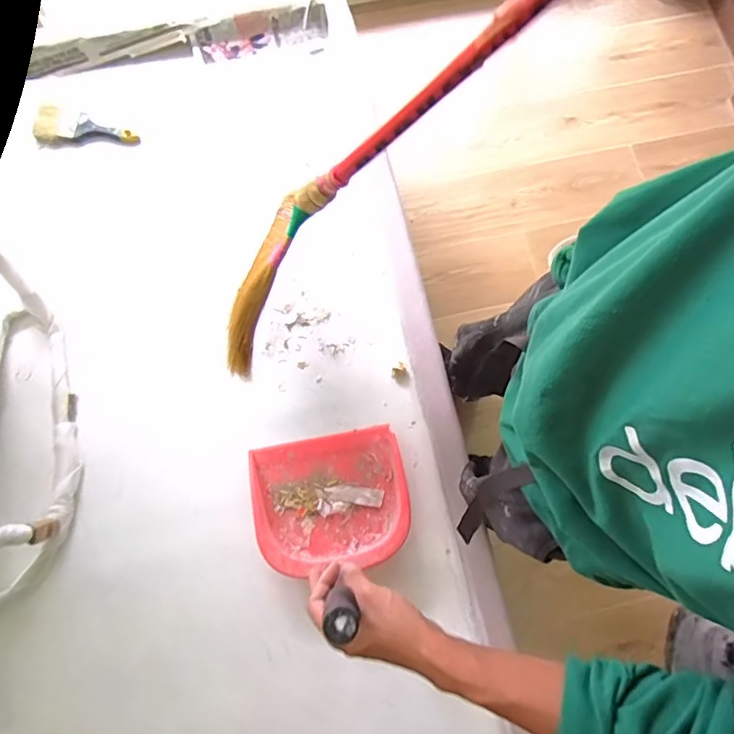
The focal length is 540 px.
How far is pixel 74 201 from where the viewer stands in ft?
3.60

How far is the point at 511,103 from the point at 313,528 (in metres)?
1.30

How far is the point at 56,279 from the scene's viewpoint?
1047 mm

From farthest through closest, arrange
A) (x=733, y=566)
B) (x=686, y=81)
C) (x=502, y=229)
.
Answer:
(x=686, y=81)
(x=502, y=229)
(x=733, y=566)

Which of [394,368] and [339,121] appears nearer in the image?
[394,368]

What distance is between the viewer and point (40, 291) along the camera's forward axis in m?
1.03

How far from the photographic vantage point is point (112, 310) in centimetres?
111.3

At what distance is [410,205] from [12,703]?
138.9cm

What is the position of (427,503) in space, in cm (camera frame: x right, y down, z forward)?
(11.2, 25.3, 100.5)

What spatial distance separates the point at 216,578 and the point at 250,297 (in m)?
0.50

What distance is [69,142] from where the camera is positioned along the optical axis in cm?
112.8

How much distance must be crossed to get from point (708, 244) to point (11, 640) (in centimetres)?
114.3

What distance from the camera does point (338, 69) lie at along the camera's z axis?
49.83 inches

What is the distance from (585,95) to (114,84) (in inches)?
51.06

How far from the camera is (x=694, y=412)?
0.925 ft

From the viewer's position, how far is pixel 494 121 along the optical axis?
1.57 metres

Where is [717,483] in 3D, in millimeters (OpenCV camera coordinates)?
(190, 63, 293)

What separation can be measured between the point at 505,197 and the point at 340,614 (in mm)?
1360

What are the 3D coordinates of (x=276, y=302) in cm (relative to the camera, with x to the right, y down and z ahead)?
(-17.9, -12.9, 108.0)

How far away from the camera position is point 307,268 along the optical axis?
3.591 feet

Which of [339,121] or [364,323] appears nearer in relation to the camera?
[364,323]

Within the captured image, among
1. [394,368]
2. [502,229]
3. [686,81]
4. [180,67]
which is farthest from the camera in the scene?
[686,81]
